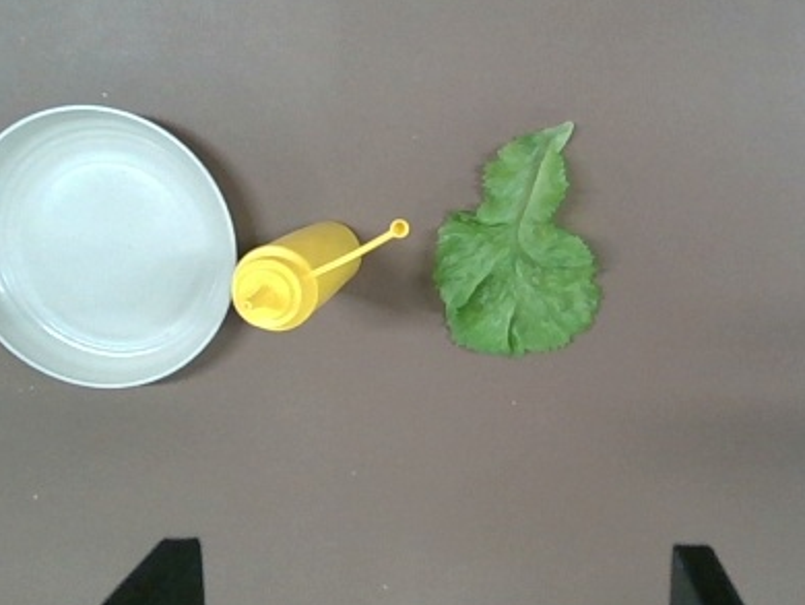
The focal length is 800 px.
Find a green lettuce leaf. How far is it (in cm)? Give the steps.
Location: (517, 277)
Endpoints: (496, 157), (529, 353)
Size in the image = √((529 − 496)² + (353 − 157)²) = 199 px
Physical size ≈ 14.0 cm
Depth = focal length × physical size ÷ size in the image = 800 × 14.0 ÷ 199 = 56.3 cm
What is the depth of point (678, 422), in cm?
58.9
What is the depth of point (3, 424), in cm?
60.3
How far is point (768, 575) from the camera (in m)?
0.609
